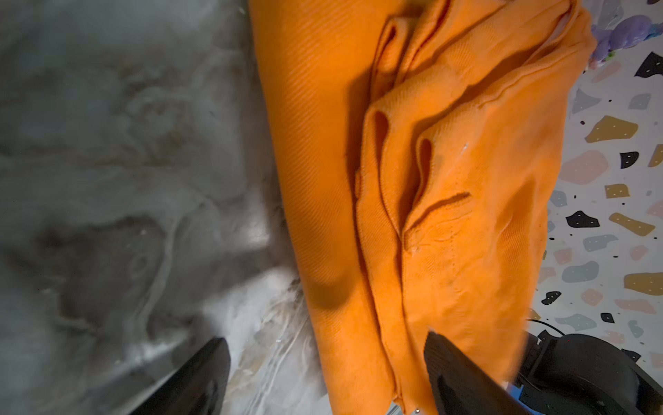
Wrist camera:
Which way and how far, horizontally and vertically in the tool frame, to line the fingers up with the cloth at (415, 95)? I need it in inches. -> 1.4 inches to the right / 3.3 inches up
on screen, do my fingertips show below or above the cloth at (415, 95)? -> below
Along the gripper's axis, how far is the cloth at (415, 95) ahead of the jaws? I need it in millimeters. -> 39 millimeters
